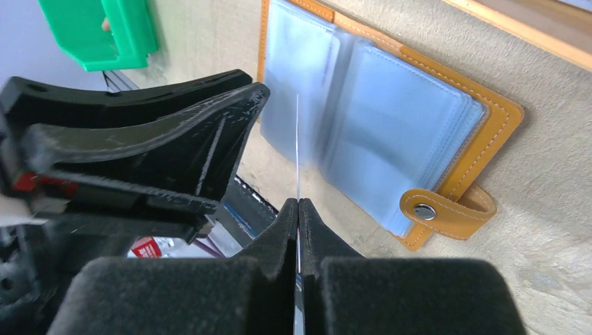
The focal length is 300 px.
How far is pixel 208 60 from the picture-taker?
0.927ft

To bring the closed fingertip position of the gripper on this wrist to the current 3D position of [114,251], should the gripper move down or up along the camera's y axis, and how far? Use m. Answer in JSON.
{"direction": "down", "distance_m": 0.026}

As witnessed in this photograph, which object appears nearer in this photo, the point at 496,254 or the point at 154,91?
the point at 496,254

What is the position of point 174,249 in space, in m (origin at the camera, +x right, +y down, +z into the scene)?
(-0.213, 0.129, 0.506)

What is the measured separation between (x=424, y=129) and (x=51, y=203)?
157 mm

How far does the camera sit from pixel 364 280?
32 mm

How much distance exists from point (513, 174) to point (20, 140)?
0.20 meters

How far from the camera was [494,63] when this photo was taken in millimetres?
117

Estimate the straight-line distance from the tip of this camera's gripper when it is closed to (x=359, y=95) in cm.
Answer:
6.4

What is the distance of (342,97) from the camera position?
6.53 inches

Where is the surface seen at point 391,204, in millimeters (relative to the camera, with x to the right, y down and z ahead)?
(51, 18, 172)

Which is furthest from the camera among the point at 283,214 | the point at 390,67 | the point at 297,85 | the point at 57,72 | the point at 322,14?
the point at 57,72

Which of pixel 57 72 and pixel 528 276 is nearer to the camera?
pixel 528 276

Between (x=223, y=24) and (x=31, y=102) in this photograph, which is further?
(x=223, y=24)

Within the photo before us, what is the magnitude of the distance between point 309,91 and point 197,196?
0.298 ft

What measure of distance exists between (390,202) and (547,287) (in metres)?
0.08

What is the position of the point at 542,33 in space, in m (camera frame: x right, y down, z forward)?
(0.056, -0.032, 0.070)

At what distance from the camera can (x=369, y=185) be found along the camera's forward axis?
0.586 feet

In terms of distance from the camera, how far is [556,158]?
0.375 ft

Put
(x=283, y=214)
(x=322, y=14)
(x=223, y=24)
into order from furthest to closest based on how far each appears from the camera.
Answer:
(x=223, y=24), (x=322, y=14), (x=283, y=214)

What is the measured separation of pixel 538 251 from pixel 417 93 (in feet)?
0.29

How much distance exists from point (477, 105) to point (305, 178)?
0.14 metres

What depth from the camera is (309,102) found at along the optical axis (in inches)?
7.38

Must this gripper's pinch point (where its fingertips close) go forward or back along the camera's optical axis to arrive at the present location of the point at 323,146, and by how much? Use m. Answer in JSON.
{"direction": "forward", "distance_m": 0.047}

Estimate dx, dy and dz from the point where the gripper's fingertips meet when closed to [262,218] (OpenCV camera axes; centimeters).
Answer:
(-4.0, 3.4, 17.7)

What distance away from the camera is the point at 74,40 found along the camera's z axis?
1.339 feet

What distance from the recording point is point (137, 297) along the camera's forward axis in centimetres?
3.1
